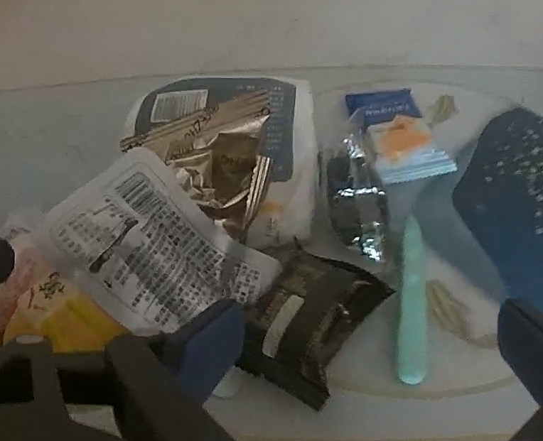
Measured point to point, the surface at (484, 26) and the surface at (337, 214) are 11.3 inches apart.
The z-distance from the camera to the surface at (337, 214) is 10.0 inches.
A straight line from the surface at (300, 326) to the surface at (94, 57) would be 14.8 inches long.
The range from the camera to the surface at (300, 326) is 8.4 inches.
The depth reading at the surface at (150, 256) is 8.8 inches.
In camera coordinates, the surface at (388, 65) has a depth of 15.5 inches.
